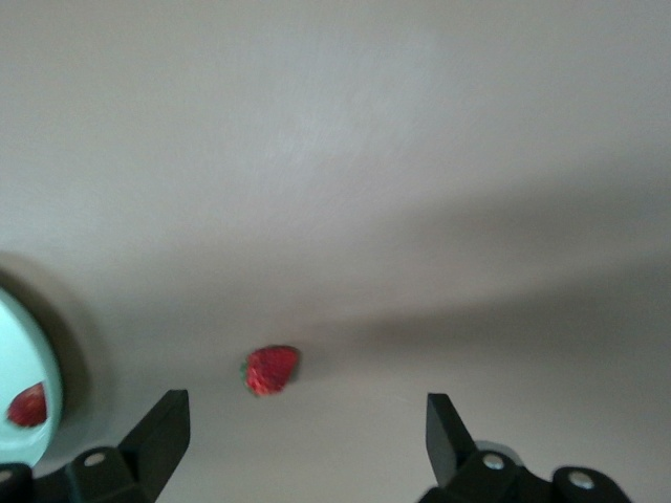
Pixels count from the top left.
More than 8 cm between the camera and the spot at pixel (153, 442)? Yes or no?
Yes
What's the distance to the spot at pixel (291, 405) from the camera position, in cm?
~29.0 cm
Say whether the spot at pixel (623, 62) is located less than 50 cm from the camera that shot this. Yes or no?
Yes
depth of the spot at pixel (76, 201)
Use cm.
~29.8 cm
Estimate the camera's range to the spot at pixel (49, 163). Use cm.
~29.6 cm
